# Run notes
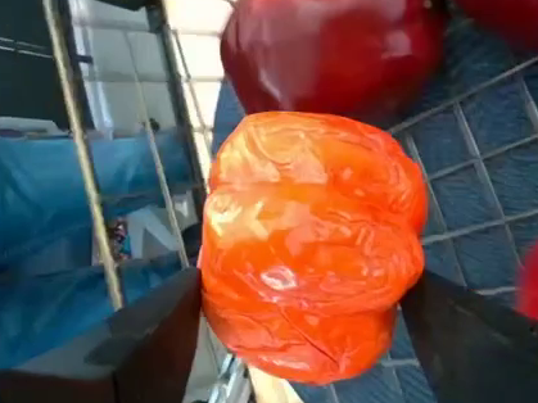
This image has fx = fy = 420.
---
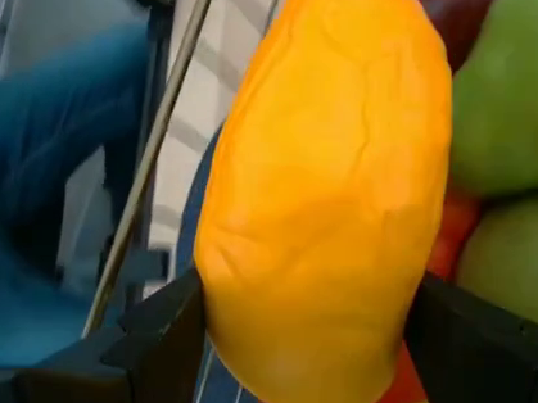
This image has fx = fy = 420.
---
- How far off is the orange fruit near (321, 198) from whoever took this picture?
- ~79mm
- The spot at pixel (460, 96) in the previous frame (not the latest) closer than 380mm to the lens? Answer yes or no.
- yes
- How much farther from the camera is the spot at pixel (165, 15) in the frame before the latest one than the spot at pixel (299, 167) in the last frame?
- 254mm
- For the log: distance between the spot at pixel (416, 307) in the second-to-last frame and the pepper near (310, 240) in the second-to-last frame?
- ~31mm
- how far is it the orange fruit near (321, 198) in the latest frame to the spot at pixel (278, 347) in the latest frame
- ~34mm
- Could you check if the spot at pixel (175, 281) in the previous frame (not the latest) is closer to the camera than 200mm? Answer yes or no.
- yes
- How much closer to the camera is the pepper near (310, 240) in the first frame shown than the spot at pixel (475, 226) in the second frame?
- 66mm
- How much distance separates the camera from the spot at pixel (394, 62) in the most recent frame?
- ~82mm
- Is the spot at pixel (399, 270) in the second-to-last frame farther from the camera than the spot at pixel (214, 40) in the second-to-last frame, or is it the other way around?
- the spot at pixel (214, 40) in the second-to-last frame
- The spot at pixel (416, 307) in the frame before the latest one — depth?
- ~95mm
